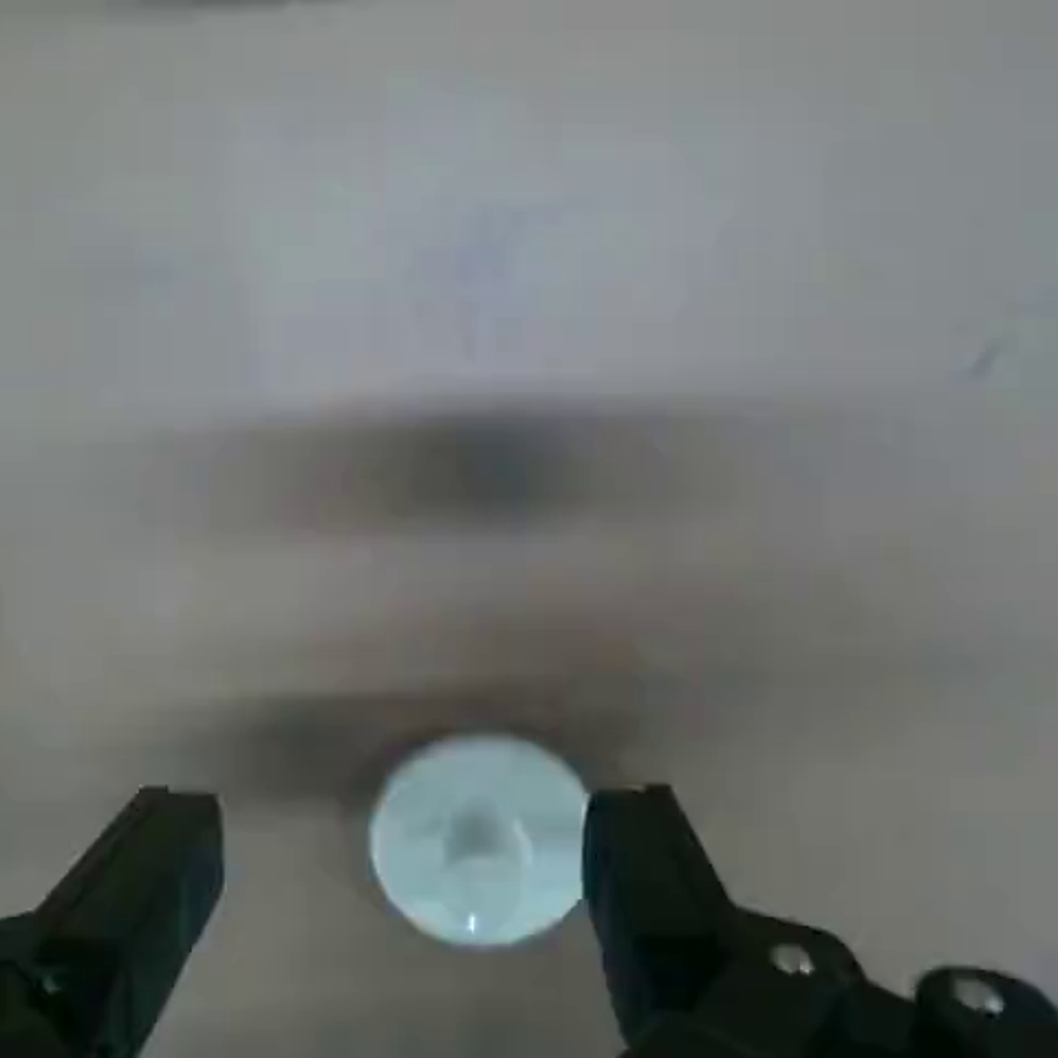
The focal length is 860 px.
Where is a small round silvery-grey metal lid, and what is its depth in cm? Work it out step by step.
Pixel: (479, 816)
Opposite edges: (470, 944), (484, 735)
Span in the image = sqrt((484 - 470)^2 + (944 - 735)^2) = 209 px
True span ≈ 5.7 cm
Depth = focal length * true span / span in the image = 860 * 5.7 / 209 = 23.5 cm
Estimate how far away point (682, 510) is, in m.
0.216
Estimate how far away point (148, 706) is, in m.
0.228
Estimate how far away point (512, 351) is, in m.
0.209
